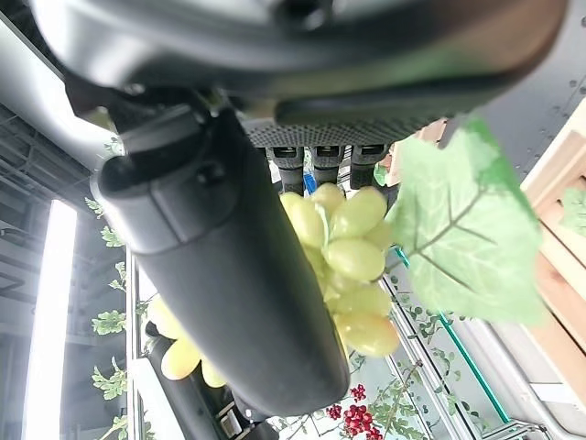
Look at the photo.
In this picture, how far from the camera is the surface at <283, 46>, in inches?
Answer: 1.8 in.
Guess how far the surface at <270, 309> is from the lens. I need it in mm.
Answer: 71 mm.
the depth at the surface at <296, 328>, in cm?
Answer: 7.6 cm.
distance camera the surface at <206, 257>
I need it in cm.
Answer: 6.0 cm.
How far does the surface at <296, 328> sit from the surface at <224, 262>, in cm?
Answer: 2.9 cm.
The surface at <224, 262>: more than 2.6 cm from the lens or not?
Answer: Yes.
